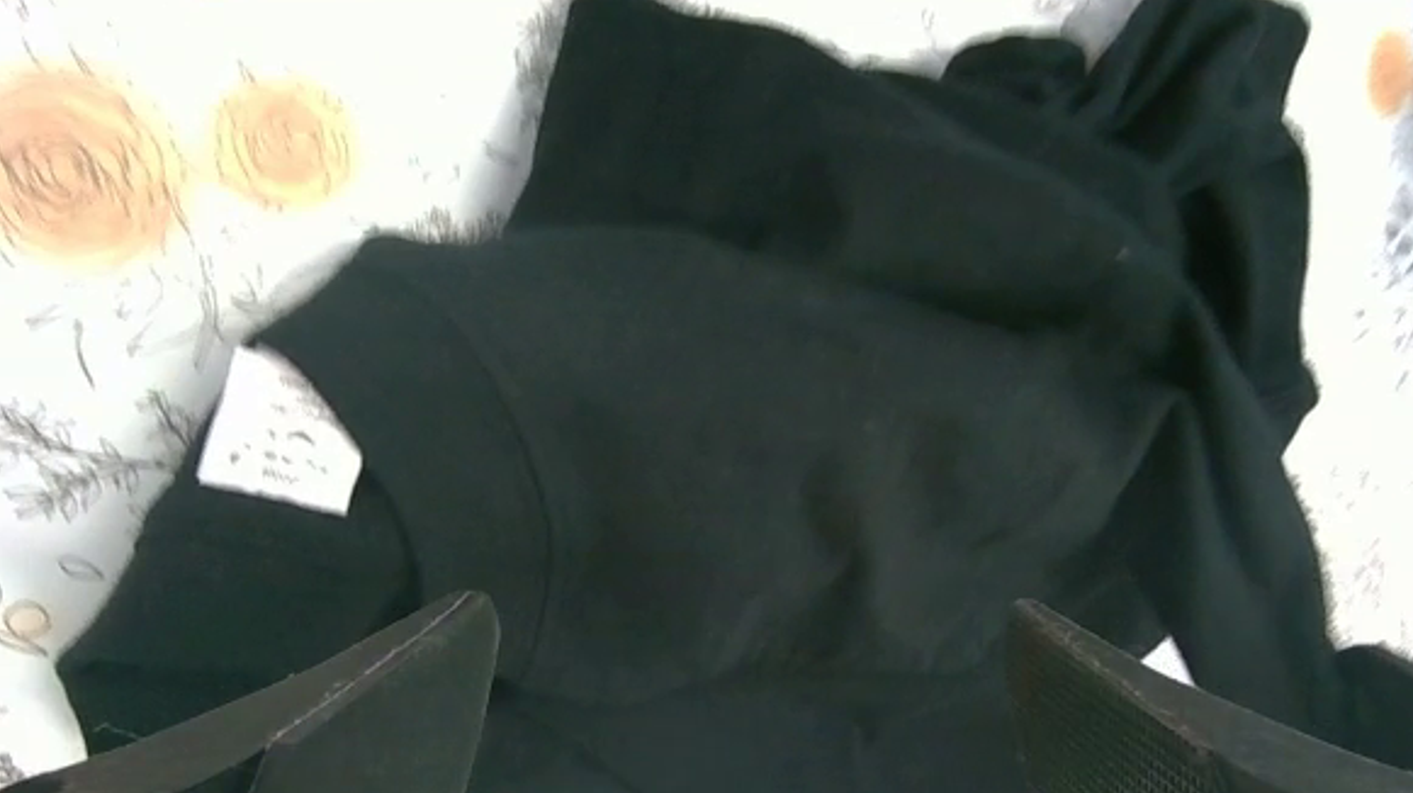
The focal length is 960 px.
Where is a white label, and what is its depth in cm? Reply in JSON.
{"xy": [283, 434], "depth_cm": 18.0}
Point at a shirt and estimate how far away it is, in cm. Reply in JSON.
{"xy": [794, 422], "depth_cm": 21.9}
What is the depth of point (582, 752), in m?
0.265
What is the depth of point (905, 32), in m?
0.284
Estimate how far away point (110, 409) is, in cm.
19.8
